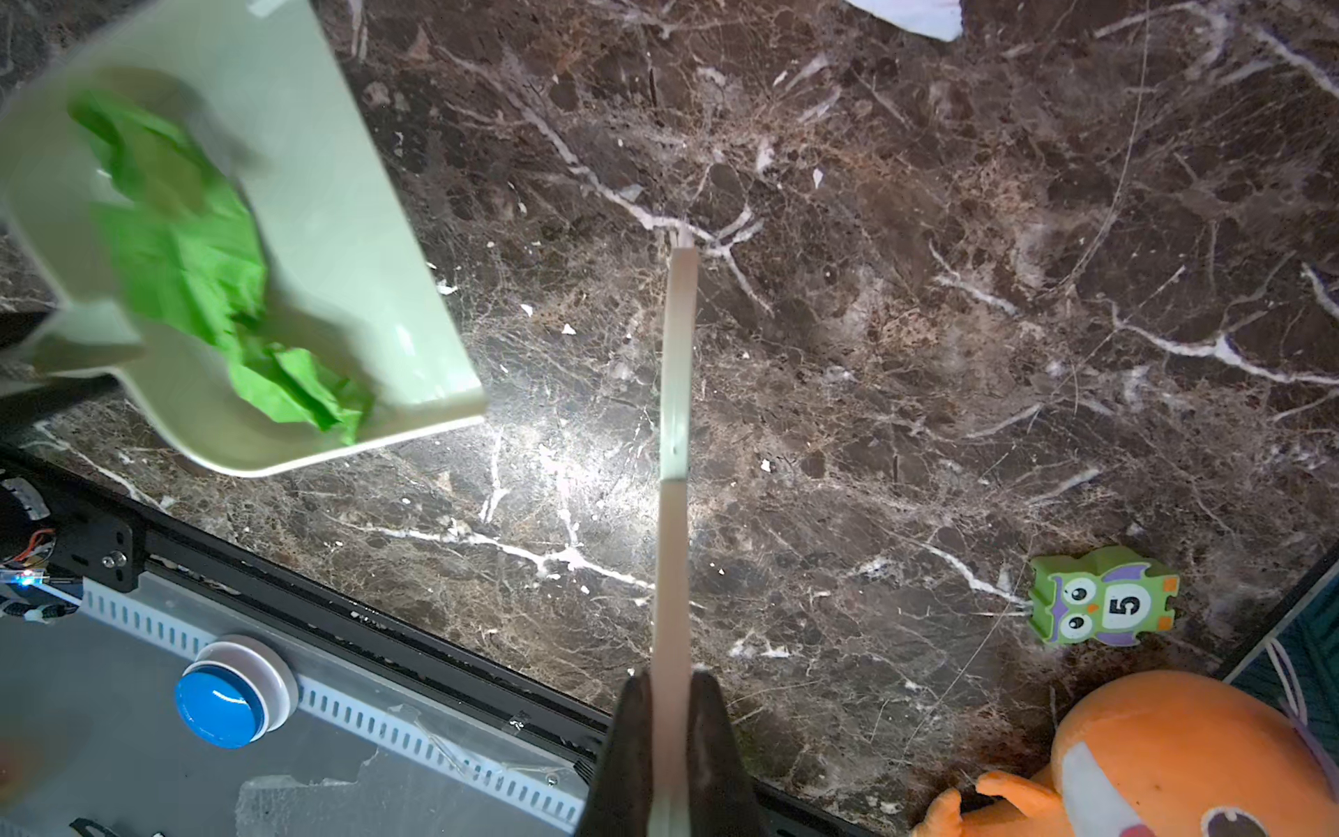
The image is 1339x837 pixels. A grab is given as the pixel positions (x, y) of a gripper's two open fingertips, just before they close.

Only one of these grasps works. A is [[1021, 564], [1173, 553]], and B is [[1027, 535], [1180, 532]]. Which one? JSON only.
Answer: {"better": "A", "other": "slips"}

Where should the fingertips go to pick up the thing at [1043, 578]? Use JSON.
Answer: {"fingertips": [[1017, 603], [1170, 556]]}

